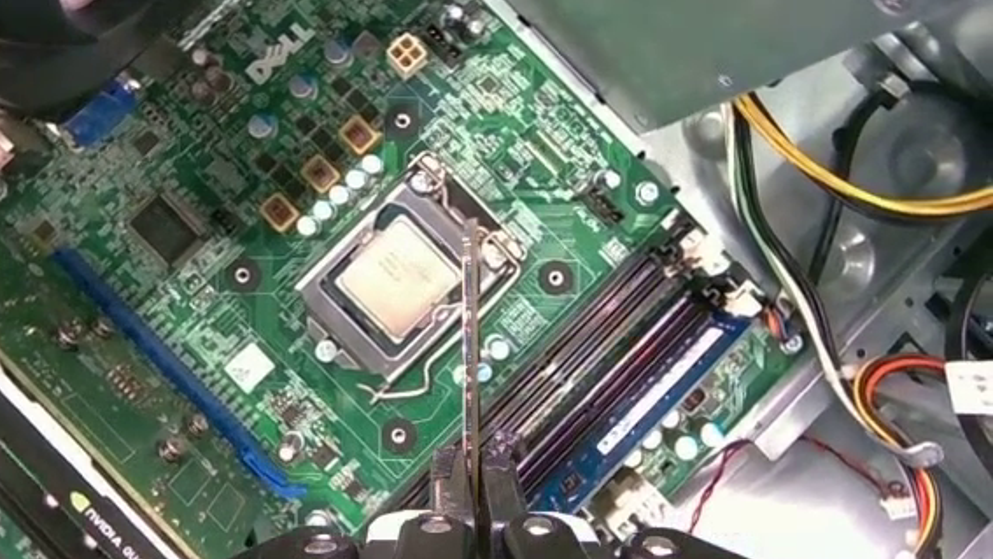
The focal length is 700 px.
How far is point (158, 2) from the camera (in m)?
0.184
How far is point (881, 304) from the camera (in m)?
0.249
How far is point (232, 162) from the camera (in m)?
0.236
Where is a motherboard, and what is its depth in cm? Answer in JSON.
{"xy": [197, 275], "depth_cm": 23.4}
